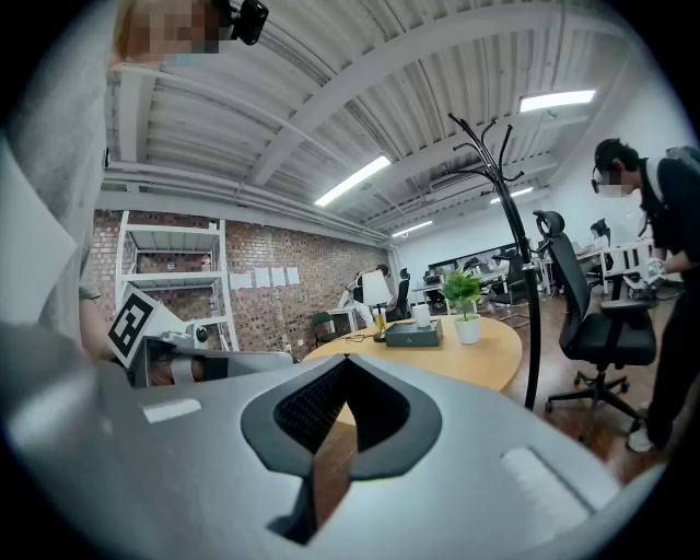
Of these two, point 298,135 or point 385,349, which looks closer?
point 385,349

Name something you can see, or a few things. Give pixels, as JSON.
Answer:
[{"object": "potted plant", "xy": [463, 301]}]

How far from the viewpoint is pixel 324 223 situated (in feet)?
11.38

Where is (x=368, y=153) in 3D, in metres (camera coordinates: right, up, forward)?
(0.343, 1.805, 2.199)

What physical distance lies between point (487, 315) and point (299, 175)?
4.29 m

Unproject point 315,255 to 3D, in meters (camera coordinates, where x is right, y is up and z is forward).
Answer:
(-0.618, 0.355, 3.387)

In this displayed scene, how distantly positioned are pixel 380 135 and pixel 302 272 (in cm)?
254.2

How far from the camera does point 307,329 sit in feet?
9.22

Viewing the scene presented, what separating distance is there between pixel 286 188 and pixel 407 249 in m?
4.63

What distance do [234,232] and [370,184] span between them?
2.10 meters

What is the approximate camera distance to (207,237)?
4.761 ft

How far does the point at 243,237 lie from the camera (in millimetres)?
2267

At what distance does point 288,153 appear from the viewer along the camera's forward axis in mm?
1650

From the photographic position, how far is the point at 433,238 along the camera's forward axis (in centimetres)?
530.7

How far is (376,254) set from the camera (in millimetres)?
5606

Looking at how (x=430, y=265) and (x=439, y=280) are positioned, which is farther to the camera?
(x=430, y=265)

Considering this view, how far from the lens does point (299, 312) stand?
276.4 cm

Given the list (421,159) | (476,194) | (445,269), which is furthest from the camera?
(445,269)
